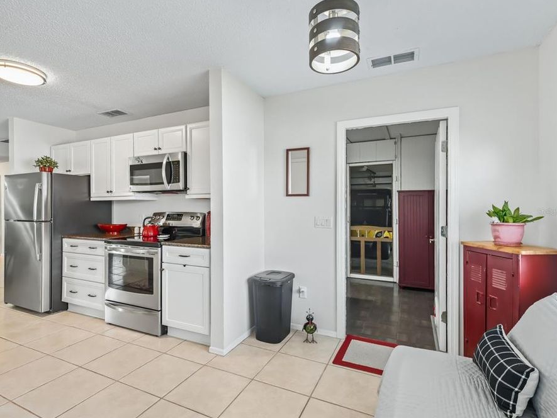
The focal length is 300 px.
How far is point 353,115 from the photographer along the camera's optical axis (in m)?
3.02

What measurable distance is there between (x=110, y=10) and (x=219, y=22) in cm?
69

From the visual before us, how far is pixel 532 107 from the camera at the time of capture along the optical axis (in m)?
2.42

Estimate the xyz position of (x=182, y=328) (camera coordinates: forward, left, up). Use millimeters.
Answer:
(2956, 954, -1184)

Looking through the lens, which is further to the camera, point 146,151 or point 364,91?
point 146,151

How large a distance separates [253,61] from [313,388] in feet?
8.73

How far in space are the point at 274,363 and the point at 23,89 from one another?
375cm

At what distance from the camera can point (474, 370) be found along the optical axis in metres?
1.54

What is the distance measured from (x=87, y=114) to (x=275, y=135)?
2621mm

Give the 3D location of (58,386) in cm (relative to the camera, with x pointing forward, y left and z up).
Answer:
(219, 163, -132)

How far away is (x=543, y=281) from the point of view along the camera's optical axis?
1995mm

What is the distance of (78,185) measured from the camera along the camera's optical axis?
3.99 m

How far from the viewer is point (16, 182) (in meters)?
3.75

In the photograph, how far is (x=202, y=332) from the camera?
9.29 ft

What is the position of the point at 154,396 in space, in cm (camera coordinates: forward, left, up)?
(208, 87, -131)

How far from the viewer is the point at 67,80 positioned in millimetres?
2951

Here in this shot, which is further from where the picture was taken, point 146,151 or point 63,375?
point 146,151

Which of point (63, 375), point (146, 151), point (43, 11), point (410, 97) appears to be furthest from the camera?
point (146, 151)

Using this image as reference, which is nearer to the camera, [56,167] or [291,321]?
[291,321]

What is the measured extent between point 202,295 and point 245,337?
636 mm

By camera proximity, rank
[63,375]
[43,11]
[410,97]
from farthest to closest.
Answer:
[410,97]
[63,375]
[43,11]

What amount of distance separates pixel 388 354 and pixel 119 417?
2149 mm

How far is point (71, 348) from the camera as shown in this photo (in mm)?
2779
